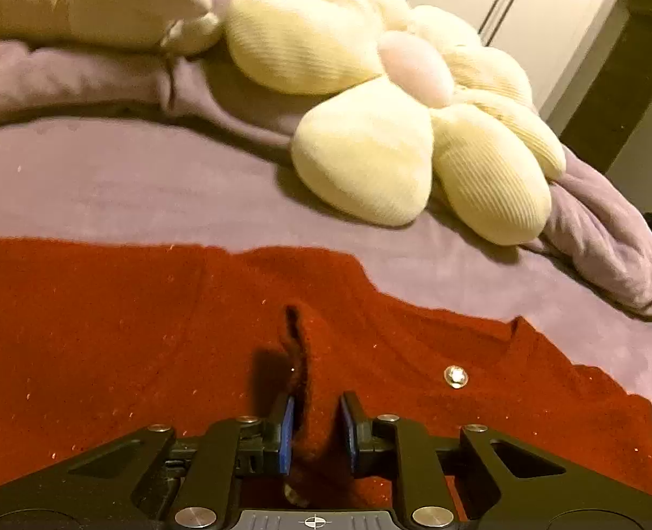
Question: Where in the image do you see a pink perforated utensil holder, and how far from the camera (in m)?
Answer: I can't answer that: there isn't a pink perforated utensil holder in the photo.

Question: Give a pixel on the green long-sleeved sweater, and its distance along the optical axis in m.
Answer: I can't tell, because I don't see any green long-sleeved sweater.

Question: Locate a red sweater and estimate the distance from the camera (m).
Answer: x=70, y=357, 0.163 m

Question: how far away is the point at x=308, y=212 from the camera in this shot
Answer: about 0.381 m

